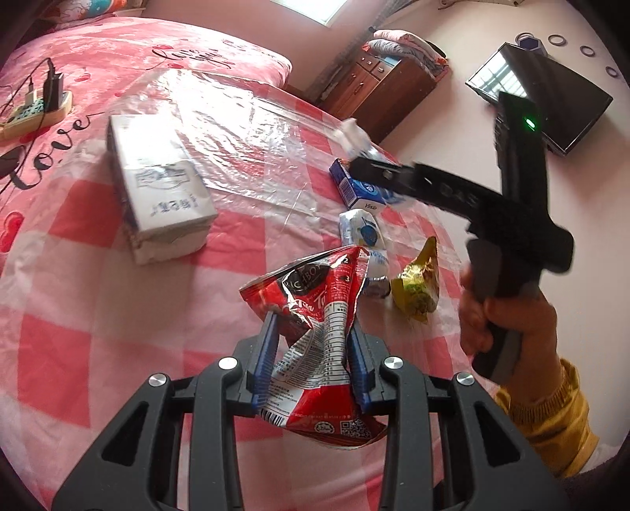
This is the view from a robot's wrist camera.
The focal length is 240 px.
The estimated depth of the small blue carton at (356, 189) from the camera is 26.7 cm.
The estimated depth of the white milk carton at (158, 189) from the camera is 11.8 cm.
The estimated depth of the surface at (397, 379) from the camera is 7.1 cm.
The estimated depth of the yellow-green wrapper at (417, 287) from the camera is 21.0 cm.
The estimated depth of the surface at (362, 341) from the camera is 9.3 cm.
